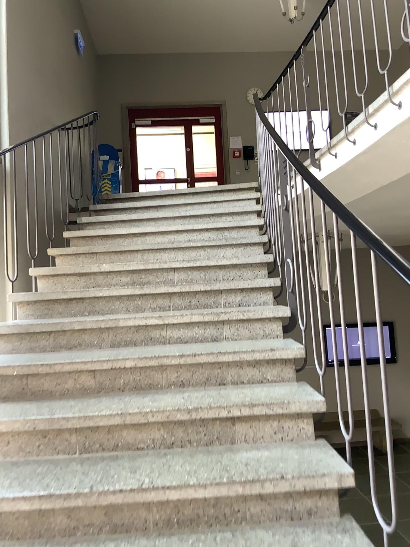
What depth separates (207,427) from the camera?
178 centimetres

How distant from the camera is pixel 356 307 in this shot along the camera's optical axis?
1378 mm

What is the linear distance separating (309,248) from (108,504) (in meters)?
1.23

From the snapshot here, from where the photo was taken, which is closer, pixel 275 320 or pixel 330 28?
pixel 275 320

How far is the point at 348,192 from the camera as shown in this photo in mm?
3707

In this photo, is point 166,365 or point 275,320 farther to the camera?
point 275,320

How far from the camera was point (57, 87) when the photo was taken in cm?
489

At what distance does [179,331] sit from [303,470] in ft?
3.53

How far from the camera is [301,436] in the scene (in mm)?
1746

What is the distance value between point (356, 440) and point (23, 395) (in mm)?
1427

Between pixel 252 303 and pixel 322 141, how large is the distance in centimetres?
164

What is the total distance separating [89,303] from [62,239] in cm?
97

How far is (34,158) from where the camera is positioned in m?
3.60

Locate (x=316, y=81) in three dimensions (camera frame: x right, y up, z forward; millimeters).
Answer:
(864, 1437, 3512)

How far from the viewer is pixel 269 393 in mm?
1849

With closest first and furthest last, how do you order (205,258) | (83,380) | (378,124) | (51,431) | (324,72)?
1. (51,431)
2. (83,380)
3. (378,124)
4. (205,258)
5. (324,72)

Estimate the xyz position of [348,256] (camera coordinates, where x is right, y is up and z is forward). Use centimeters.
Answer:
(46, 4, 146)

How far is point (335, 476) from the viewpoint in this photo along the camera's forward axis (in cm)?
147

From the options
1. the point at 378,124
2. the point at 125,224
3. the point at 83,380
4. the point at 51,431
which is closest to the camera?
the point at 51,431

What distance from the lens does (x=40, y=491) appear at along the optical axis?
1420 millimetres

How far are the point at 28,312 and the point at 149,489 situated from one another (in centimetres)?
161

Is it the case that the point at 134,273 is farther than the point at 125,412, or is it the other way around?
the point at 134,273

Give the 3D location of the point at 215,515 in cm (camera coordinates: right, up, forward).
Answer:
(4, -80, 147)
